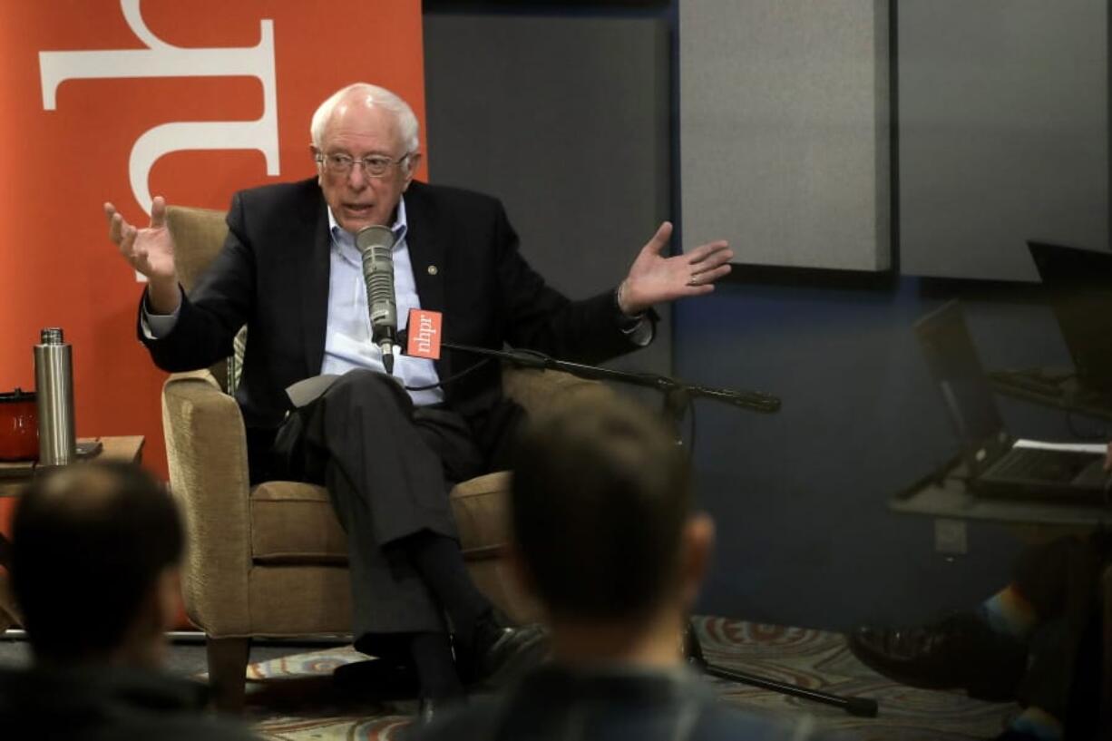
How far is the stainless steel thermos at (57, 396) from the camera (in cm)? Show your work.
Edge pixels: (51, 328), (58, 466)
Real size across the view ≈ 27.7 cm
Apparent size = √((58 − 51)² + (466 − 328)²) = 138 px
Focal length ≈ 3400 px
Distance = focal length × real size ÷ apparent size = 3400 × 27.7 ÷ 138 = 682.5 cm
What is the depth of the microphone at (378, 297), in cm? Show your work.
Edge pixels: (382, 225), (386, 372)
Real size across the view ≈ 27.4 cm
Apparent size = √((386 − 382)² + (372 − 225)²) = 147 px
Distance = focal length × real size ÷ apparent size = 3400 × 27.4 ÷ 147 = 633.7 cm
